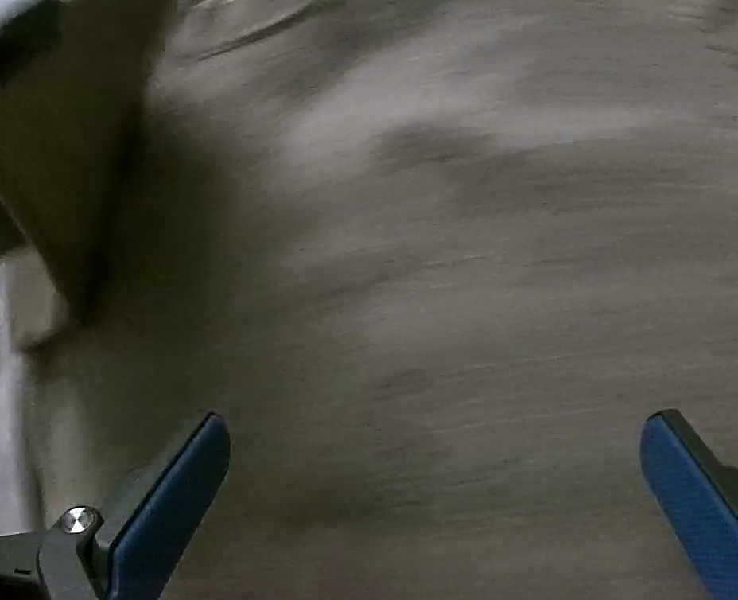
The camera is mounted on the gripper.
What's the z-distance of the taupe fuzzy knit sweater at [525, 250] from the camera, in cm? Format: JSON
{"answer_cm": 13.1}
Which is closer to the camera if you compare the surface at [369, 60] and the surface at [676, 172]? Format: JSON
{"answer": "surface at [676, 172]"}
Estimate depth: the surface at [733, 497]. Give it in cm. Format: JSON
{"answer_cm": 6.5}
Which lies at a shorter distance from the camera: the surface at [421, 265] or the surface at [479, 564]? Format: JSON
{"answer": "surface at [479, 564]"}
